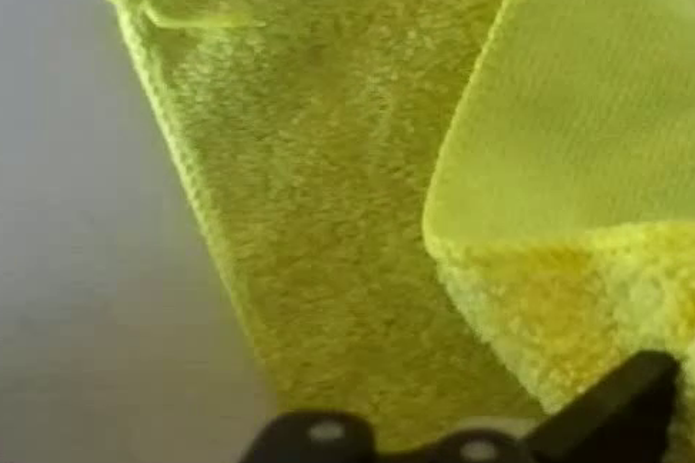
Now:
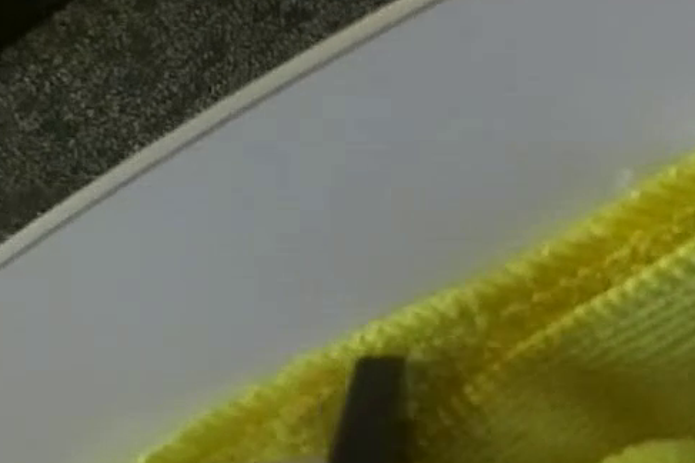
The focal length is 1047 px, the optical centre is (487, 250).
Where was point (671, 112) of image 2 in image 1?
out of view
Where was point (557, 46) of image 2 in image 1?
out of view
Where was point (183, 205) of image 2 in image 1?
out of view
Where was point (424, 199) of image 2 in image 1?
out of view
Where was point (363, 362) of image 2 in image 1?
on the gripper
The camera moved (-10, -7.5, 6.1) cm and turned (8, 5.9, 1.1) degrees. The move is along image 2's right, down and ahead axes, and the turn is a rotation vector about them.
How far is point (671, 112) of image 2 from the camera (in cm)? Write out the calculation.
Match in image 1: out of view, so can't triangulate
Depth ≈ 14.9 cm
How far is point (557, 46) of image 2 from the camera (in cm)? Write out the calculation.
Match in image 1: out of view, so can't triangulate
Depth ≈ 14.8 cm
